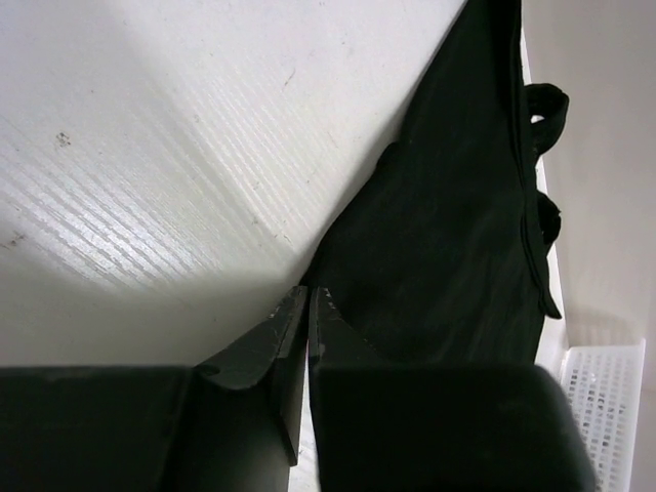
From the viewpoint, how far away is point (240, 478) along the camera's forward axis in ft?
0.162

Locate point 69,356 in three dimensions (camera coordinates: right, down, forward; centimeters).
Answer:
(-6.0, 2.5, 9.5)

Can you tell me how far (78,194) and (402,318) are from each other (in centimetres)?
15.9

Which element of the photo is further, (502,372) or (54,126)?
(54,126)

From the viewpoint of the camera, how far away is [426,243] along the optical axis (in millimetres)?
224

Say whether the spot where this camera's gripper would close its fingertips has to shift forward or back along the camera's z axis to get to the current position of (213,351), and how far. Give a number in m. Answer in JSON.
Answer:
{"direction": "back", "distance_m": 0.023}

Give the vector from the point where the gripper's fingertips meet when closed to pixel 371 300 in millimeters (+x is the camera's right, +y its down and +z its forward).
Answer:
(28, 6, 36)

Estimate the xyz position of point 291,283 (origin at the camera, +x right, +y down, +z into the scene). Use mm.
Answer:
(-11, 12, 151)

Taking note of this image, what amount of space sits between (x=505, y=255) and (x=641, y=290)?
0.389 m

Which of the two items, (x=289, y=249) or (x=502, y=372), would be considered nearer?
(x=502, y=372)

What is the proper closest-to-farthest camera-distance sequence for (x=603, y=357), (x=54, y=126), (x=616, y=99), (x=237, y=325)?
(x=54, y=126) < (x=237, y=325) < (x=616, y=99) < (x=603, y=357)

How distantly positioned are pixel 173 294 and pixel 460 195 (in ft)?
0.651

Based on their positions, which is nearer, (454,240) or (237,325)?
(237,325)

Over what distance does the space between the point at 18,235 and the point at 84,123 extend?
0.029 meters

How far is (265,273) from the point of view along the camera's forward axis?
140mm

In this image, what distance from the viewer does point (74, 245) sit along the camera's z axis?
0.093 metres

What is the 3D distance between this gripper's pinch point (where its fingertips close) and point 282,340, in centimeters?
5.8

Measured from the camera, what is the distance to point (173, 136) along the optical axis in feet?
0.359

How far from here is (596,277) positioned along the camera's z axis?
0.589m

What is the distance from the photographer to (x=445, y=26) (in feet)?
0.748

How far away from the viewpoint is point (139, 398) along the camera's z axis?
0.032 m

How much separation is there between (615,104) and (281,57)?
39.4cm

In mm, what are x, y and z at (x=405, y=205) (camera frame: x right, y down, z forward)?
(43, -23, 202)

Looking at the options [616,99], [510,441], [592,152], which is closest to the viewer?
[510,441]

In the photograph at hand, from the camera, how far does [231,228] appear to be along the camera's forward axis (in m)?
0.127

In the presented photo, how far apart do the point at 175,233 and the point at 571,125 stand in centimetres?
45.3

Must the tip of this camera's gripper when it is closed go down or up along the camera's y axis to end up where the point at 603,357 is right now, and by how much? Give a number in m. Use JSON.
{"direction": "down", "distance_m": 0.157}
